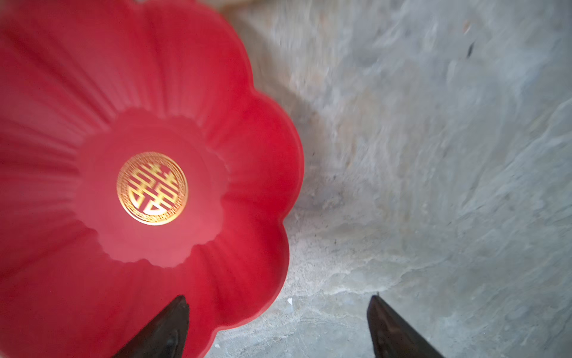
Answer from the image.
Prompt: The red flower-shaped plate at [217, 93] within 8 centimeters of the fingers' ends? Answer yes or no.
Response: No.

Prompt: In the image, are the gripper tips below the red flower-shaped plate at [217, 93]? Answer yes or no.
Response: Yes.

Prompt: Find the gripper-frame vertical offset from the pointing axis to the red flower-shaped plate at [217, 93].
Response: Up: 8.1 centimeters.

